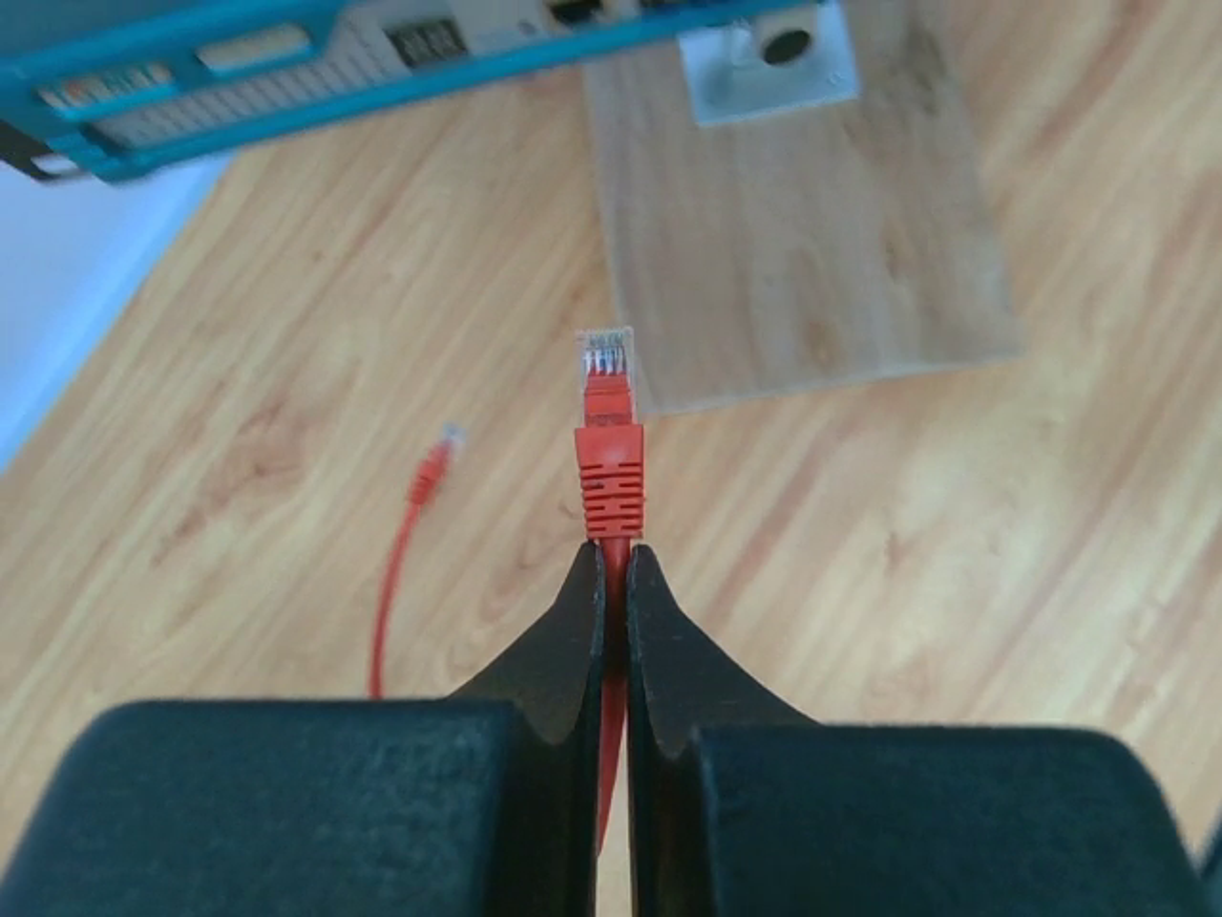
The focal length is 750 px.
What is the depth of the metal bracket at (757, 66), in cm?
45.1
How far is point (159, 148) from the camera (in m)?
0.195
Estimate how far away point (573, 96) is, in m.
0.481
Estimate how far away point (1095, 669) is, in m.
0.392
